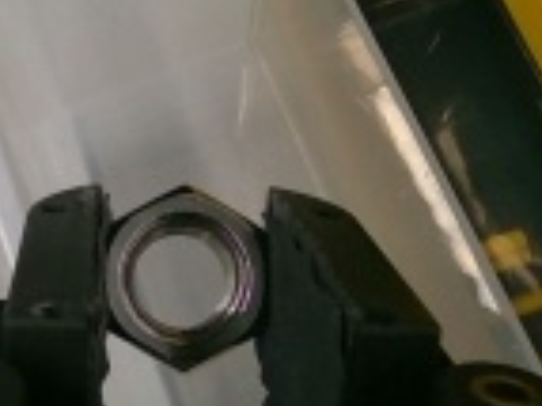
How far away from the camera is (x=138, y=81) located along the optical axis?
22.3 centimetres

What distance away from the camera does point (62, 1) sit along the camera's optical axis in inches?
6.76

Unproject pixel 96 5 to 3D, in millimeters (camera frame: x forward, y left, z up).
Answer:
(180, 39, 44)

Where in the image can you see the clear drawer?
(134, 62)

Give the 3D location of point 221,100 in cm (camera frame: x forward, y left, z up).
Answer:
(25.5, 1.6, 3.1)

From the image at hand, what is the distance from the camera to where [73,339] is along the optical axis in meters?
0.074

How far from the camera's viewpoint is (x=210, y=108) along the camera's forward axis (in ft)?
0.833

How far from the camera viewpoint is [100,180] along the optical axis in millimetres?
243

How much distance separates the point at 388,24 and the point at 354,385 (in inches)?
7.29

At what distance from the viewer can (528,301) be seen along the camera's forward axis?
9.16 inches

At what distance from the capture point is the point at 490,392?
0.077 meters

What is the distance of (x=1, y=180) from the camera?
13.9 cm
